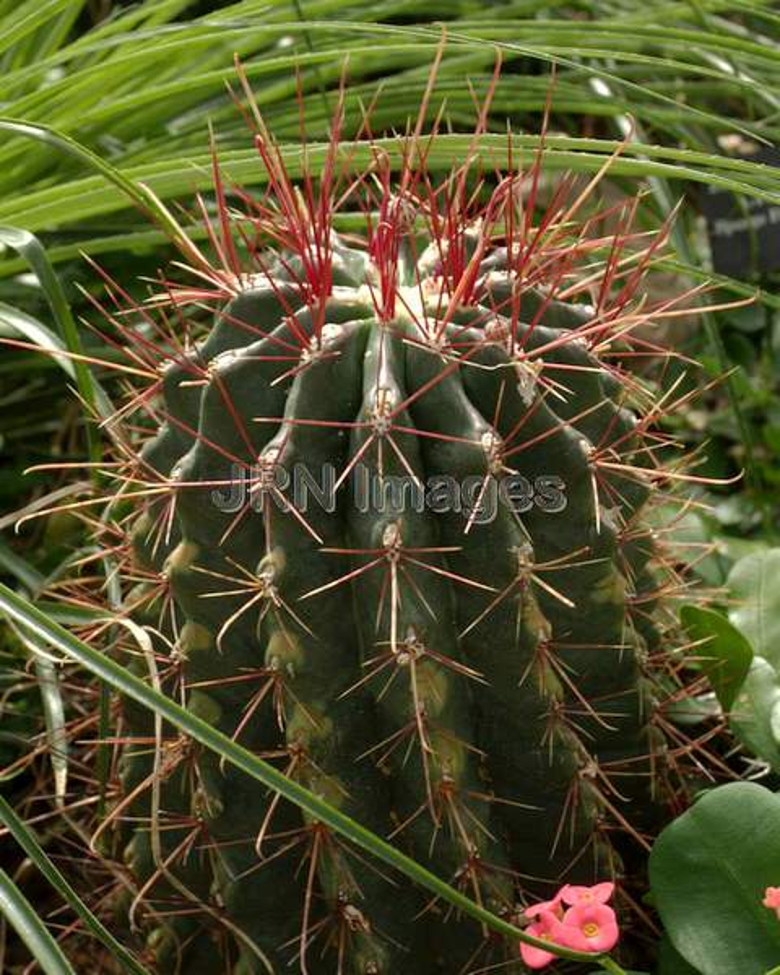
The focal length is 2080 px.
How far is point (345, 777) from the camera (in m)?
0.66
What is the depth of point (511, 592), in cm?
64.8
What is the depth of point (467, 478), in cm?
64.3
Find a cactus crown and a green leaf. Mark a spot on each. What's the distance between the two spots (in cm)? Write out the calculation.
Cactus crown: at (394, 561), depth ≈ 63.1 cm
Green leaf: at (719, 650), depth ≈ 74.3 cm
Offset in the image plane ≈ 12.2 cm
Depth offset = 74.3 − 63.1 = 11.2 cm
Distance = √(offset in the image plane² + depth offset²) = √(12.2² + 11.2²) = 16.6 cm
